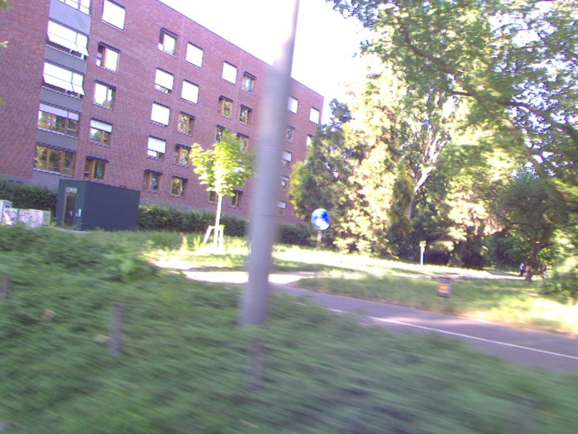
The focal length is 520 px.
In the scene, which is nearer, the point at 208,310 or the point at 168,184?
the point at 208,310

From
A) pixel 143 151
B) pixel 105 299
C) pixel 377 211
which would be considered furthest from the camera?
pixel 143 151

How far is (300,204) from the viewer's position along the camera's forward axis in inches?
1645

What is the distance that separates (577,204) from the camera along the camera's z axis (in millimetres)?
21216

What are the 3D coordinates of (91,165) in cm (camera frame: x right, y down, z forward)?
(-1630, -401, 4548)

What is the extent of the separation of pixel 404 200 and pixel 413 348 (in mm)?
44469

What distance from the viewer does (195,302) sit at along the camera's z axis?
5926 mm

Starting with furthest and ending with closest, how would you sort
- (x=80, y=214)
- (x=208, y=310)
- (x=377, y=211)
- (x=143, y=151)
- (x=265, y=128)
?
(x=143, y=151), (x=377, y=211), (x=80, y=214), (x=208, y=310), (x=265, y=128)

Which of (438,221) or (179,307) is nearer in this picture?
(179,307)

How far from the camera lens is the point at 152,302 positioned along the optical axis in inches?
212

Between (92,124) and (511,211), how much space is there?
115 feet

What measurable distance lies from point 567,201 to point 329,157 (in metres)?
21.1

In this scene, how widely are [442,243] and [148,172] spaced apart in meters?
27.4

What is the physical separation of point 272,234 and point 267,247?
0.13 meters

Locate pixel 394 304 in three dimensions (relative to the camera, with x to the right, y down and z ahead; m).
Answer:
(2.66, 2.12, 12.79)

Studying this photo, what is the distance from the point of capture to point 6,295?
198 inches

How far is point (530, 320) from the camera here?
11.4 metres

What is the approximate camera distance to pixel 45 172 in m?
42.2

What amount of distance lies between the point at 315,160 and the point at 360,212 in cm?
760

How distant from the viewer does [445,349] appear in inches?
208

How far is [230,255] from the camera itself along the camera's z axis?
68.3 feet

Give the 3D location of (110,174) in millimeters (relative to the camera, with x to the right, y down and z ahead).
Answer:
(-15213, -3429, 46649)
